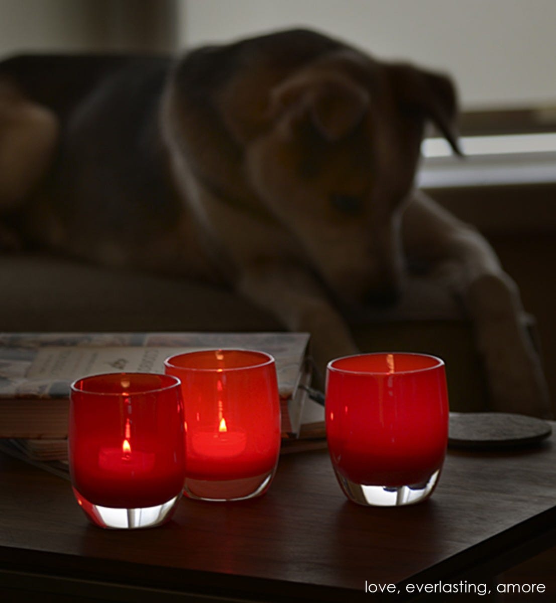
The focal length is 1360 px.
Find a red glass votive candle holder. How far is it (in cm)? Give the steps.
Position in the image: (127, 447)
Edge pixels: (125, 373), (128, 527)
Span in pixels = sqrt((128 - 125)**2 + (527 - 373)**2) = 154 px
True span ~ 9.7 cm
Depth = focal length * true span / span in pixels = 1360 * 9.7 / 154 = 85.7 cm
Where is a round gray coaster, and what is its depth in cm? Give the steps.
Position in the image: (495, 430)
Edge pixels: (449, 430), (552, 429)
Span in pixels = sqrt((552 - 449)**2 + (430 - 429)**2) = 103 px
True span ~ 7.8 cm
Depth = focal length * true span / span in pixels = 1360 * 7.8 / 103 = 103.0 cm
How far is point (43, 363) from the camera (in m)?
1.059
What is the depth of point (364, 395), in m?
0.882
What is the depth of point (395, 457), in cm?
88.1
